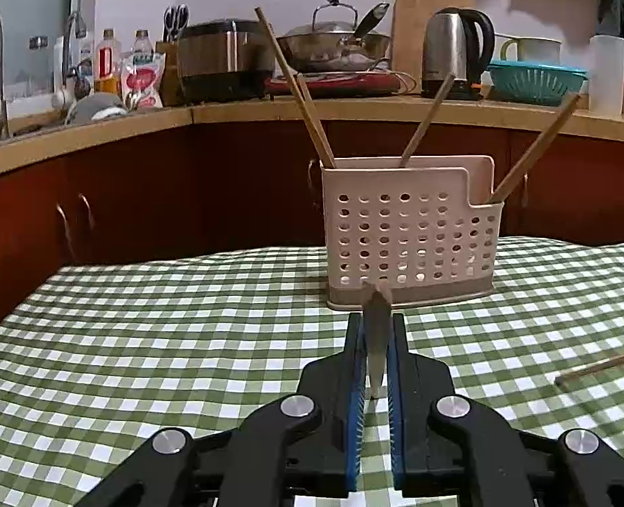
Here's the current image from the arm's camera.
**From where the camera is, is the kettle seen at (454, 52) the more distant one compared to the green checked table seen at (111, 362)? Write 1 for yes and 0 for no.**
1

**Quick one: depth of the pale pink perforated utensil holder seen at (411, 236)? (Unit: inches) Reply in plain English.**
Along the camera's viewing axis, the pale pink perforated utensil holder seen at (411, 236) is 15.2 in out.

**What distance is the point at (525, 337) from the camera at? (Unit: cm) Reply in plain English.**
The distance from the camera to the point at (525, 337) is 34.3 cm.

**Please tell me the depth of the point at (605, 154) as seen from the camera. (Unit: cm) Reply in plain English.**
The camera sees the point at (605, 154) at a depth of 60.0 cm.

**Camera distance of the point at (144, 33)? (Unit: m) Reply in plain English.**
The camera is separated from the point at (144, 33) by 1.097 m.

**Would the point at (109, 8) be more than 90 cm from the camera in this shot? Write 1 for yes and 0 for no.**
1

